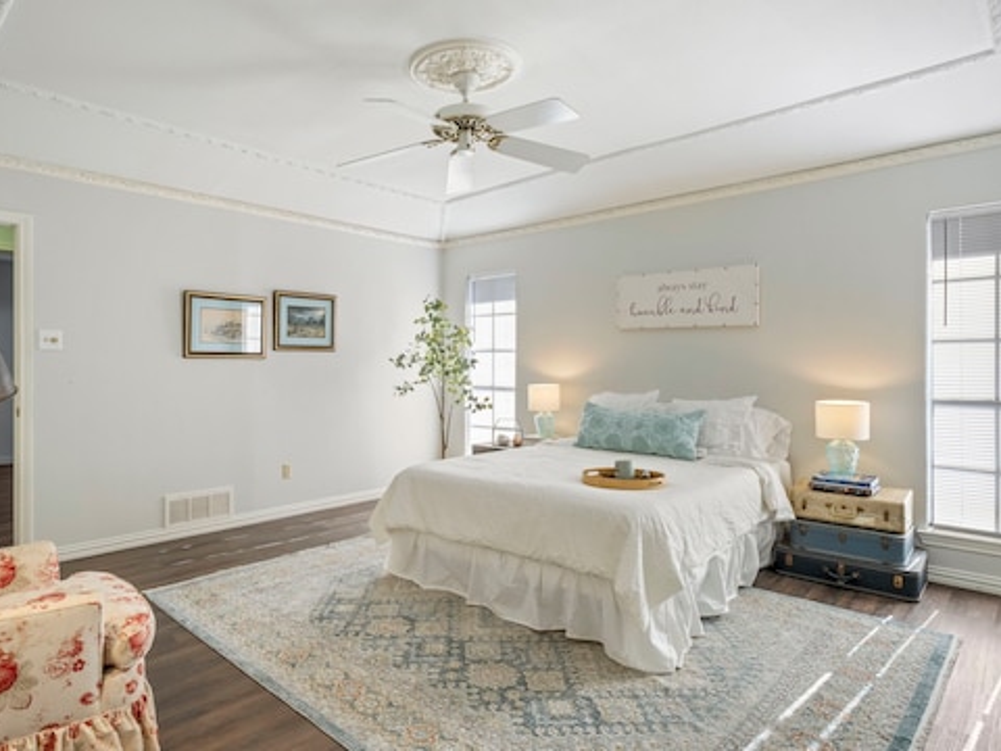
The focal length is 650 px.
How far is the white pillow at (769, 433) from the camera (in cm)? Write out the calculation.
Edge pixels: (772, 410), (772, 461)
Physical size ≈ 33.0 cm
Size in the image = 461 - 410 = 51 px
Depth = focal length × physical size / size in the image = 650 × 33.0 / 51 = 420.6 cm
